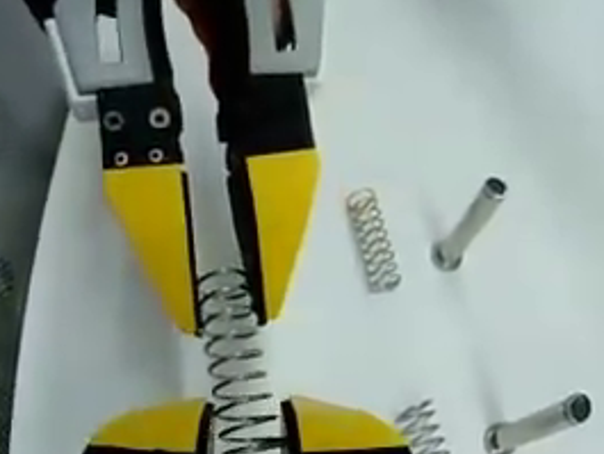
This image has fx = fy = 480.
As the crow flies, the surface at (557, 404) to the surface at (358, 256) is 11.8 cm.
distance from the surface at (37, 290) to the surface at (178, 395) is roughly 8.2 cm
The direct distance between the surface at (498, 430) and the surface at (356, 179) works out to 15.0 cm.
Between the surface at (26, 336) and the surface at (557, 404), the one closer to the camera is the surface at (557, 404).
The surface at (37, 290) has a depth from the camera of 19.5 cm.
